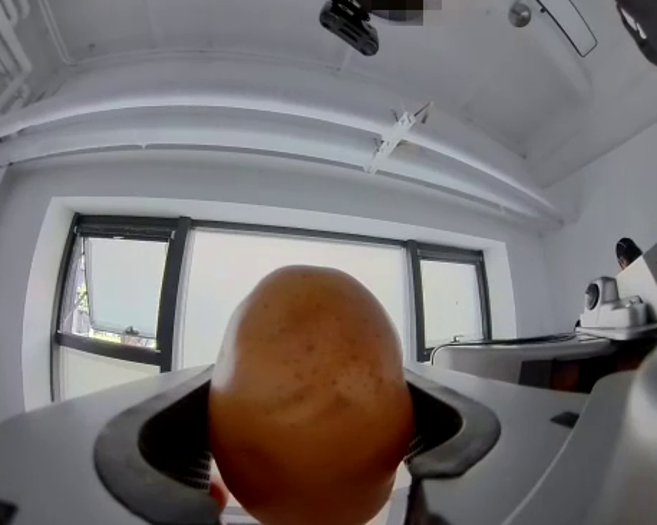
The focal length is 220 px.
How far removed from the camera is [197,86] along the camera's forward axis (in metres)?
0.592

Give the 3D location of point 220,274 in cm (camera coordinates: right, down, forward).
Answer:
(-68.7, 8.1, 127.1)

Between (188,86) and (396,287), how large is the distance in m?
1.742

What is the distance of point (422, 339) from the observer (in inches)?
60.40

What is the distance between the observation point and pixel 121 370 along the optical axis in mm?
909

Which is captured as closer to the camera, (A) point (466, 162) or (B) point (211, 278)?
(A) point (466, 162)

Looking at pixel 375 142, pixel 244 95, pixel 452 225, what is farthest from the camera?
pixel 452 225

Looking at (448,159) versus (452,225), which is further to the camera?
(452,225)

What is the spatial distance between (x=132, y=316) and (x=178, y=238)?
2.154ft

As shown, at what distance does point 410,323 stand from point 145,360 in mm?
1793

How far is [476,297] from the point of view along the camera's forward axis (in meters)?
1.886

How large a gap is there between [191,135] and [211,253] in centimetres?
73.8

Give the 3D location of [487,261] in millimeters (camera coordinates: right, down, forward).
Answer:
(1550, -1, 1898)

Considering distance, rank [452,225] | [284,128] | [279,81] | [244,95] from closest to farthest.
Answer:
[244,95] → [284,128] → [279,81] → [452,225]

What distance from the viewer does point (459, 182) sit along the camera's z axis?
1.229m

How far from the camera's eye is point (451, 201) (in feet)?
5.054

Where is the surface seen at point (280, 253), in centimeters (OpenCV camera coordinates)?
(-32.4, -6.3, 143.1)

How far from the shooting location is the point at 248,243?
137.5 centimetres

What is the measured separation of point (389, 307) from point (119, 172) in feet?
6.615

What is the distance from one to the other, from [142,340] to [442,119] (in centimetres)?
256.4

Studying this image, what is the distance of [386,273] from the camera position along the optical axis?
1.663 meters

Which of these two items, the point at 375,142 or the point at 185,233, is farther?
the point at 185,233

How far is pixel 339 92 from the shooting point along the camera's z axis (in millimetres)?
1193
